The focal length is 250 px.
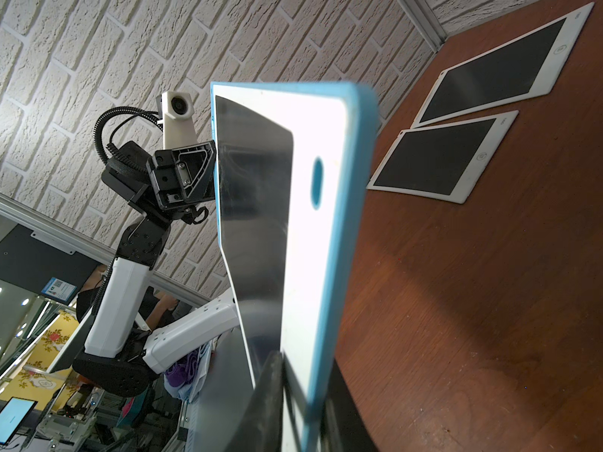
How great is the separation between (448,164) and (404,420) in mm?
355

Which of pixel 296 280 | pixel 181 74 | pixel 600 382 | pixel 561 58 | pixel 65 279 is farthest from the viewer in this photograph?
pixel 65 279

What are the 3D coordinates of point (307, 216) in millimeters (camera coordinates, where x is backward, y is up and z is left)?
(-65, 2, -2)

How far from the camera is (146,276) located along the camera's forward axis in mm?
422

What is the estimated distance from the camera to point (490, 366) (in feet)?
0.817

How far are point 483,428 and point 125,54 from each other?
870mm

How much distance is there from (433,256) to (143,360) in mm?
536

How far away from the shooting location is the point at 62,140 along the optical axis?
624 mm

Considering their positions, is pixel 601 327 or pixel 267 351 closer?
pixel 267 351

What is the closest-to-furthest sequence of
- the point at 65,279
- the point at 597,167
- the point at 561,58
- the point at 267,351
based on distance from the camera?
the point at 267,351 → the point at 597,167 → the point at 561,58 → the point at 65,279

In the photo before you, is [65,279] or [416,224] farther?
[65,279]

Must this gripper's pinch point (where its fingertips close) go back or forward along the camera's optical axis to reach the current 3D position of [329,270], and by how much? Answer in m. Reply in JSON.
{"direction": "back", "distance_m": 0.040}

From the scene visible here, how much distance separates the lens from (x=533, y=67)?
1.242ft

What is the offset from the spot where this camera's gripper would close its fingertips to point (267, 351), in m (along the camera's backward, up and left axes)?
(-0.016, -0.002, 0.017)

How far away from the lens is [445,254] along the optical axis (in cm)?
34.7

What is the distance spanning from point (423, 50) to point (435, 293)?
27.97 inches

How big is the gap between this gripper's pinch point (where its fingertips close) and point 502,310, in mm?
269

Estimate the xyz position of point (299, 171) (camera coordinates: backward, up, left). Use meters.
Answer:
(-0.068, 0.014, 0.001)

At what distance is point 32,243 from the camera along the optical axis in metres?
0.736

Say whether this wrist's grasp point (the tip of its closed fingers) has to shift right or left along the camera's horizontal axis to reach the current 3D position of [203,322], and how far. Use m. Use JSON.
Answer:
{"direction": "left", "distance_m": 0.193}

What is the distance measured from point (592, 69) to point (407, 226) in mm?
284

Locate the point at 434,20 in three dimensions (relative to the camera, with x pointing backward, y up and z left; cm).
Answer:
(-67.8, 52.2, -36.3)

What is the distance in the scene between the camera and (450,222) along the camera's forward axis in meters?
0.365

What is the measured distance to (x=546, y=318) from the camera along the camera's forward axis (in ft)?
0.764

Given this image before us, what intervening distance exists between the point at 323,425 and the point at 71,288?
3.267 feet

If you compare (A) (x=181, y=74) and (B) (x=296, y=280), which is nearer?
(B) (x=296, y=280)

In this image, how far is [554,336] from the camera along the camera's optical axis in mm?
222
